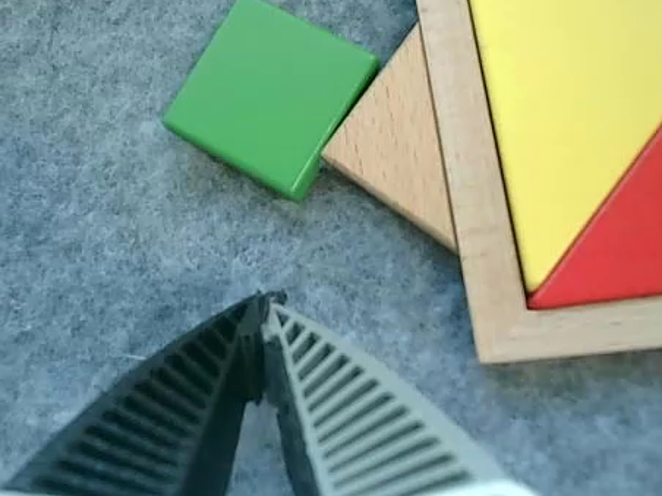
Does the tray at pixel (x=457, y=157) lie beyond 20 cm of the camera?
No.
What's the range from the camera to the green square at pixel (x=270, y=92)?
14.3 cm.
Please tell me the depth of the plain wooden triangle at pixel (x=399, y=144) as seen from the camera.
13.8 cm.
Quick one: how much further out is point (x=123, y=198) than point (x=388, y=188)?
2.1 cm.
